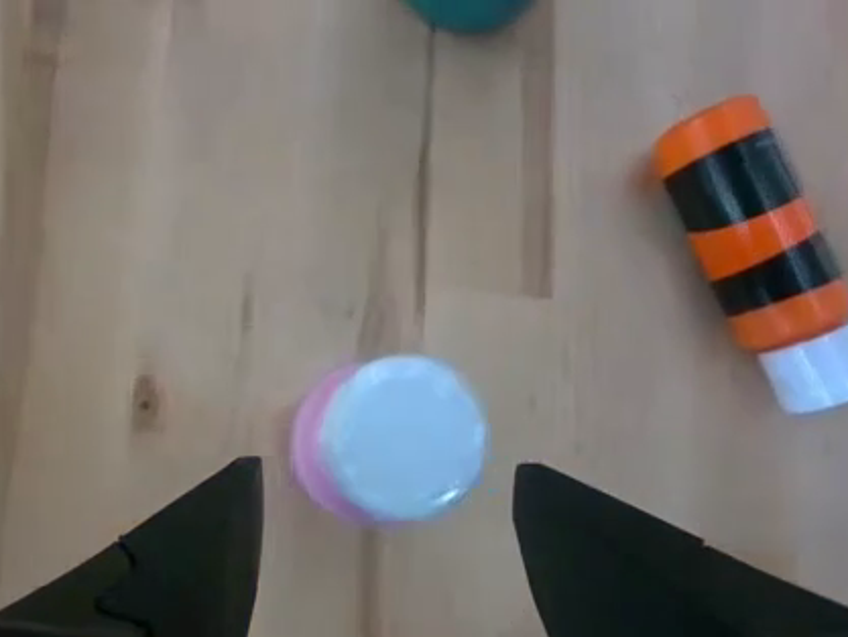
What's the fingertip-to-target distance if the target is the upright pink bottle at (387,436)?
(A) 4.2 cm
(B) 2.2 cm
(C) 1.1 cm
C
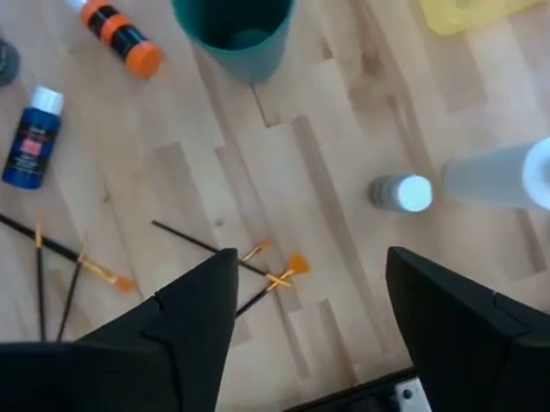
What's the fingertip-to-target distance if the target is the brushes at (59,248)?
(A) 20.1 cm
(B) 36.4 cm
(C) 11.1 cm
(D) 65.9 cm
B
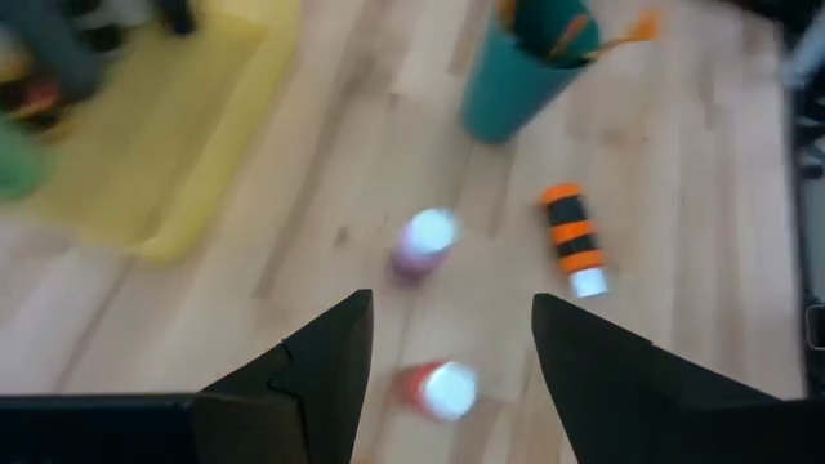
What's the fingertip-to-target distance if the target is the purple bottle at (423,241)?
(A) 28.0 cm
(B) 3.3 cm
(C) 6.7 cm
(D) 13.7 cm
D
